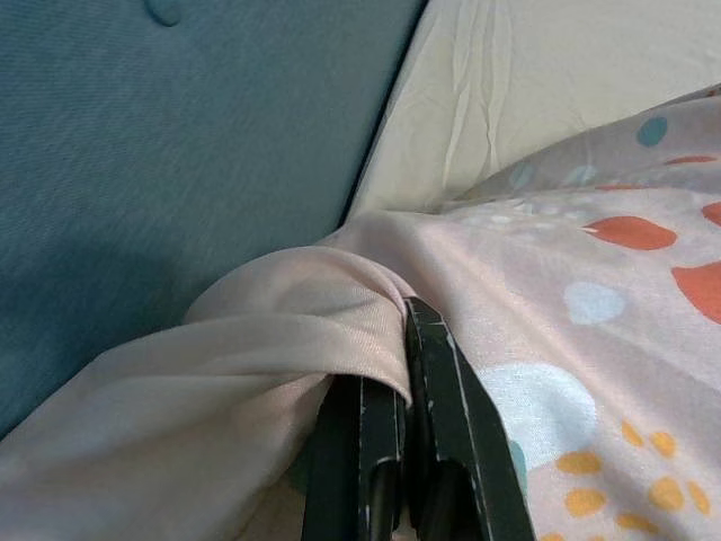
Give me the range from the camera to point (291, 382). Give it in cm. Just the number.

8.3

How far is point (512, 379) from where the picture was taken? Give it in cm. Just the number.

10.1

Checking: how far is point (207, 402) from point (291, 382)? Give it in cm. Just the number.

1.9

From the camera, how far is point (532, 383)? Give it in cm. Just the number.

10.0

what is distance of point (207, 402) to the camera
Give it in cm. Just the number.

8.8

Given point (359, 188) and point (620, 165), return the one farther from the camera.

point (359, 188)

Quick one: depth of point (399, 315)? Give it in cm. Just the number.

9.5

